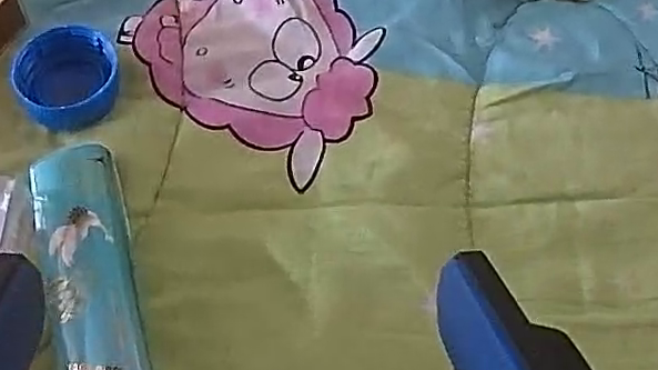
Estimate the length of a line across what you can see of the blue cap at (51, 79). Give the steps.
True size: about 3.2 cm
Edge pixels: (10, 84), (119, 72)
Size in the image = sqrt((119 - 10)^2 + (84 - 72)^2) = 110 px
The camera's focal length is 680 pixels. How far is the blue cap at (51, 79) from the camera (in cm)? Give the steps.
Distance from the camera = focal length * true size / size in the image = 680 * 3.2 / 110 = 19.8 cm
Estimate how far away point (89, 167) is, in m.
0.169
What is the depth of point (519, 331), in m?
0.088
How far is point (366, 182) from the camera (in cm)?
17.6
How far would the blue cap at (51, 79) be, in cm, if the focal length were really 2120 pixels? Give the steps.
Distance from the camera = focal length * true size / size in the image = 2120 * 3.2 / 110 = 61.7 cm
